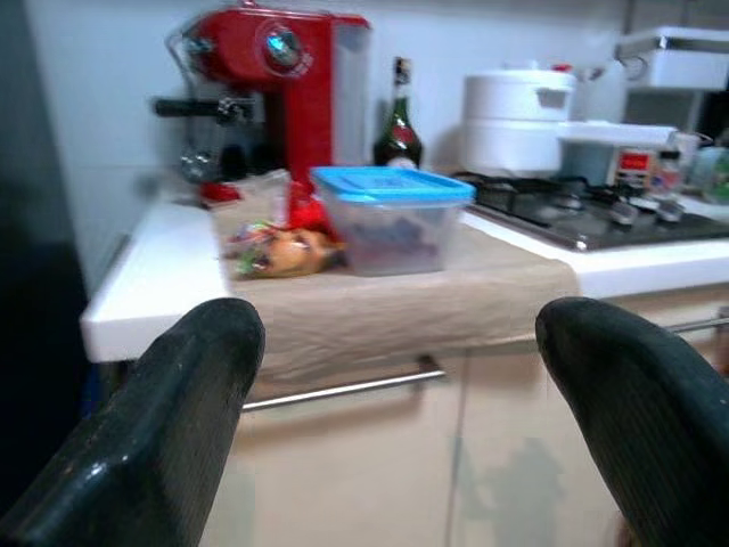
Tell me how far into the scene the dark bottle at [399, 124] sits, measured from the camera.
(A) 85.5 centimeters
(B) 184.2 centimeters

A

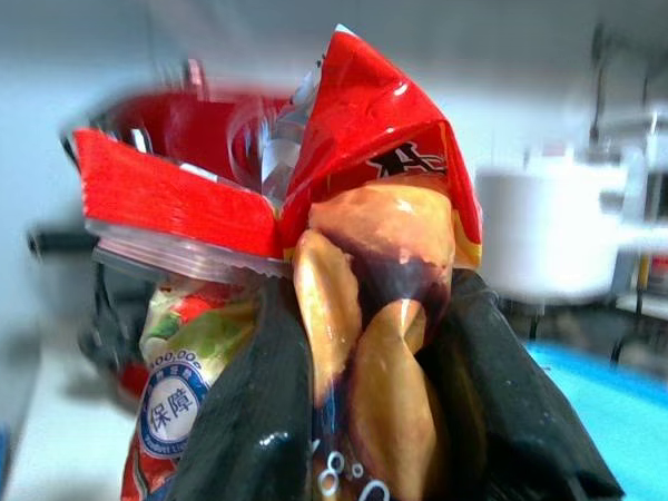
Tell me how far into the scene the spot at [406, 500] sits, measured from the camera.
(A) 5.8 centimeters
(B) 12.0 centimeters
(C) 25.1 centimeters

A

